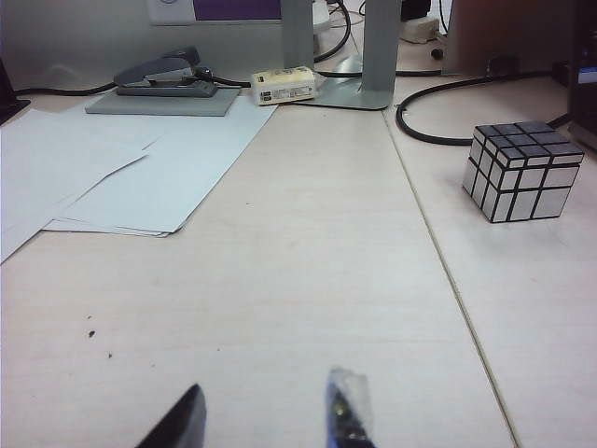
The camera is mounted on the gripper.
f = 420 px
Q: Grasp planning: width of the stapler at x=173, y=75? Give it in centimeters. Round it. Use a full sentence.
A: To fit around the stapler at x=173, y=75, the fingers should spread 5 centimeters.
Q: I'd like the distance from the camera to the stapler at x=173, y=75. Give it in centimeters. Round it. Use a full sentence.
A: Measured from the camera, the stapler at x=173, y=75 is 56 centimeters away.
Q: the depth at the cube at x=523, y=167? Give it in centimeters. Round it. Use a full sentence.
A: The depth of the cube at x=523, y=167 is 30 centimeters.
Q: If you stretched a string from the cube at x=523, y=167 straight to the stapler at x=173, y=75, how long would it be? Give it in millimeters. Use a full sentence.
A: The actual distance between the cube at x=523, y=167 and the stapler at x=173, y=75 is close to 445 millimeters.
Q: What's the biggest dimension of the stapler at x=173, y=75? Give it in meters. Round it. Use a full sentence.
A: The actual length of the stapler at x=173, y=75 is close to 0.11 meters.
